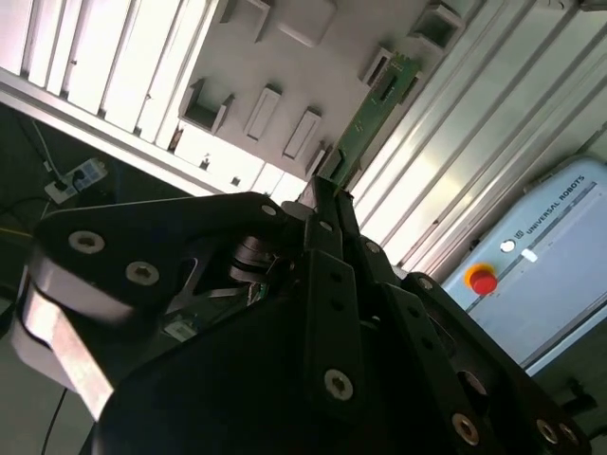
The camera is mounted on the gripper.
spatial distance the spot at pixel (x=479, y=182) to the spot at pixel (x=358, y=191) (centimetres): 14.1
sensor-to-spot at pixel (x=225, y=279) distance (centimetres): 10.8
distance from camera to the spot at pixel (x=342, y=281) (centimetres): 9.3
